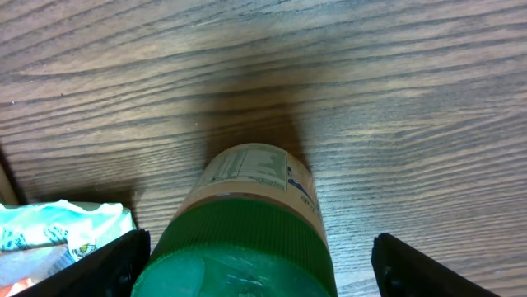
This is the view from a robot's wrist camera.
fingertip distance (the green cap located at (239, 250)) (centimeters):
2.8
